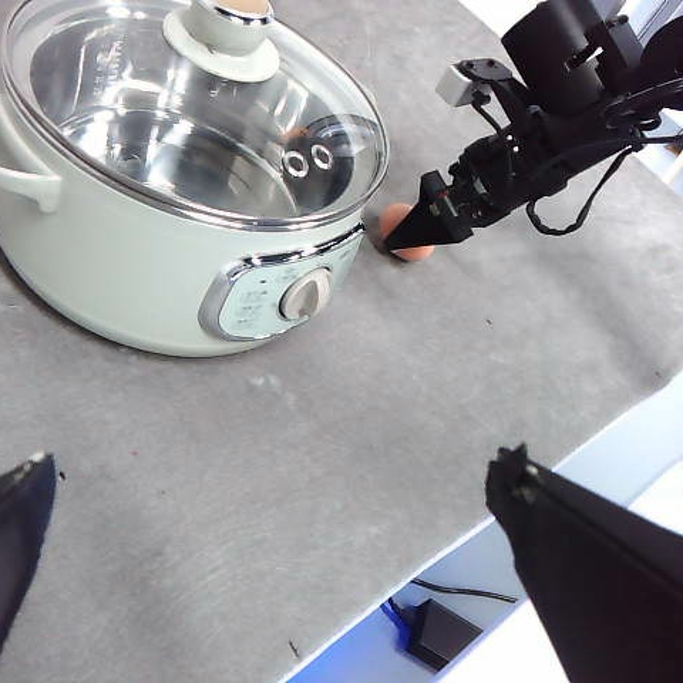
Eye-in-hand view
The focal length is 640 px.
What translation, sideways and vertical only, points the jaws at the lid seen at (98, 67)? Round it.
Left by 12 centimeters / up by 9 centimeters
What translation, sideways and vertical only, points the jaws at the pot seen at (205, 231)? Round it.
Left by 4 centimeters / up by 1 centimeter
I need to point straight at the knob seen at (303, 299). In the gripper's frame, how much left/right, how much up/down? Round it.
Right by 2 centimeters / down by 4 centimeters
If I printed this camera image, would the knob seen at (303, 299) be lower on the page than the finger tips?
No
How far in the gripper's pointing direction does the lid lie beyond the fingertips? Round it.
36 centimeters
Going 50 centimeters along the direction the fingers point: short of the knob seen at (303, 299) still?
No
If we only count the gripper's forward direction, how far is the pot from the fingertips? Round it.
22 centimeters
